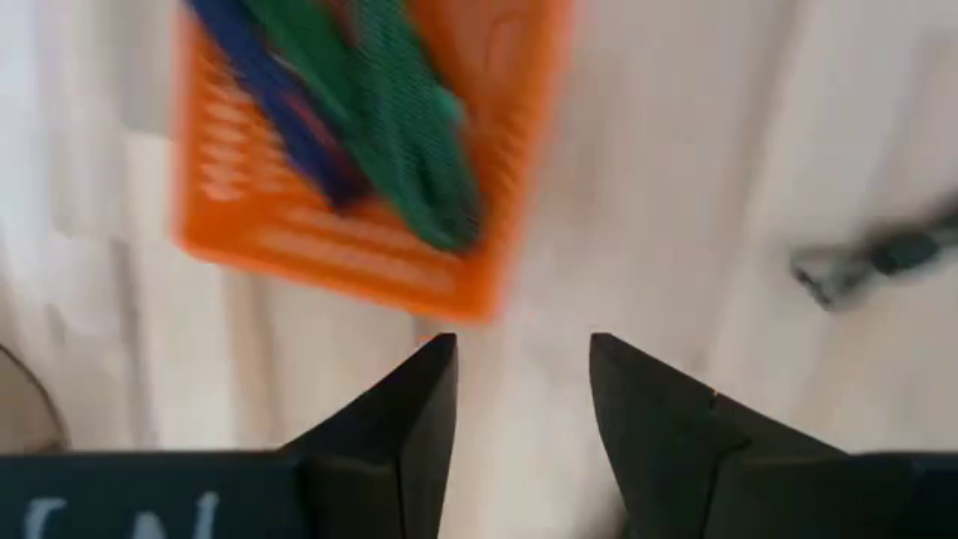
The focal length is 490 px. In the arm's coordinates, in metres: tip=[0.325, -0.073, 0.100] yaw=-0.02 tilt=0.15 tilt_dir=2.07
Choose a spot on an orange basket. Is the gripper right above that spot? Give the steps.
Orange basket: pixel (258, 223)
Where the gripper would land: (524, 262)
Error right in the picture: about -0.101 m
Error up in the picture: about 0.022 m
Picture right, in the arm's axes = (cos(yaw), sin(yaw)) = (cos(-0.02), sin(-0.02)) = (1.000, -0.020)
Picture up, in the arm's axes = (-sin(yaw), cos(yaw)) = (0.020, 1.000)
Move = error right * picture right + error up * picture up = -0.101 * (1.000, -0.020) + 0.022 * (0.020, 1.000) = (-0.101, 0.024) m
Target = tip + move = (0.325, -0.073) + (-0.101, 0.024) = (0.224, -0.049) m
Distance to move = sqrt((-0.101)^2 + 0.024^2) = 0.104 m
Lined up (within 0.02 m)? 0.104 >= 0.02, so no
